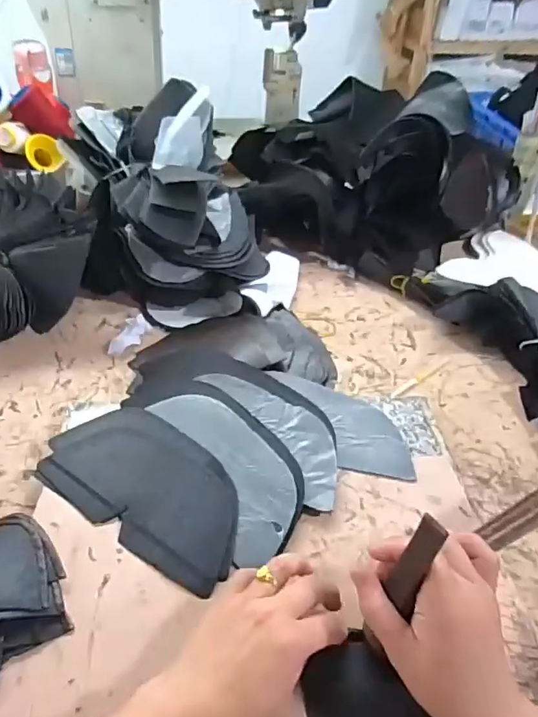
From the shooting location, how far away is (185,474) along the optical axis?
471 millimetres

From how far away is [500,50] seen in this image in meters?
1.897

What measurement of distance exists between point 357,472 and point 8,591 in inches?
12.43

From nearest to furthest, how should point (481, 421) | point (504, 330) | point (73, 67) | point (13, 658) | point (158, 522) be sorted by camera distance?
1. point (13, 658)
2. point (158, 522)
3. point (481, 421)
4. point (504, 330)
5. point (73, 67)

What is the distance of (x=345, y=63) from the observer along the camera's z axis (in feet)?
6.901

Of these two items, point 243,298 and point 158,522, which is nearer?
point 158,522

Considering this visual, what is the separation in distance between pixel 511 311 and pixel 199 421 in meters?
0.408

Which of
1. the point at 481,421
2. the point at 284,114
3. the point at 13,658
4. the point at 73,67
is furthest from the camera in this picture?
the point at 284,114

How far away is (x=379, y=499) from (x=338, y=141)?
22.50 inches

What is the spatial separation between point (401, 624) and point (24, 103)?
0.835 meters

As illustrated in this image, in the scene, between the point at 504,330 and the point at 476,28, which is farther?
the point at 476,28

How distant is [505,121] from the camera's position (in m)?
1.149

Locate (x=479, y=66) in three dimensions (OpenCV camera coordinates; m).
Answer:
(0.768, -1.073, 1.908)

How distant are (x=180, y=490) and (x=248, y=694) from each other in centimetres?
18.2

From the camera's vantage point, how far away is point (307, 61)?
2.125m

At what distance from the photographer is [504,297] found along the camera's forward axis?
0.650 m

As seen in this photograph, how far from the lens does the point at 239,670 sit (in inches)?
12.42

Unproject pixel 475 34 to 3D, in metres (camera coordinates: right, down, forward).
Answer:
(0.734, -1.159, 1.855)

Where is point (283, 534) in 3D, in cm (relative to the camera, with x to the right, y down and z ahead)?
(1.2, 14.8, 43.5)

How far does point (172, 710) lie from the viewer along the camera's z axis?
0.298 m

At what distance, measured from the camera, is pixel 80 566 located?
16.26 inches

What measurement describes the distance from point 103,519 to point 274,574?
168 mm

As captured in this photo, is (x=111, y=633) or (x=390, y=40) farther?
(x=390, y=40)
